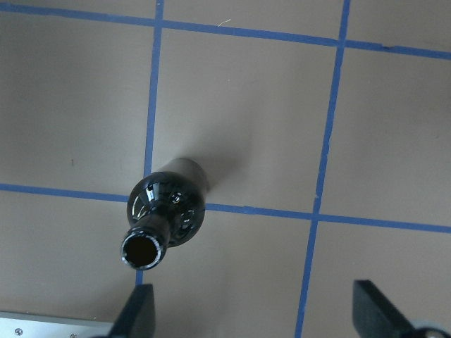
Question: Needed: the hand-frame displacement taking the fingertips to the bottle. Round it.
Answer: left: 7 cm, up: 2 cm, forward: 13 cm

